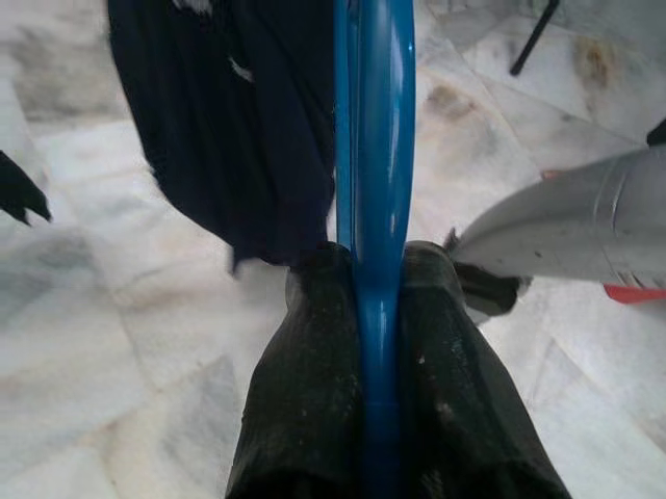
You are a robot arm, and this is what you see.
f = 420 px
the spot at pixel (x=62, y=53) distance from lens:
874 millimeters.
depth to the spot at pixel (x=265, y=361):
64 millimeters.
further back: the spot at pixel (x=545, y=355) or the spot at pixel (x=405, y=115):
The spot at pixel (x=545, y=355).
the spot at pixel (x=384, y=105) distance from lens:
67 millimeters.
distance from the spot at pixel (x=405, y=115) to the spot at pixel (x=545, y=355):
902 millimeters.
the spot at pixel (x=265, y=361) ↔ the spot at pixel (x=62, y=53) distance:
1082 millimeters.
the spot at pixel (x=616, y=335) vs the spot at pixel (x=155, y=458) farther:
The spot at pixel (x=616, y=335).
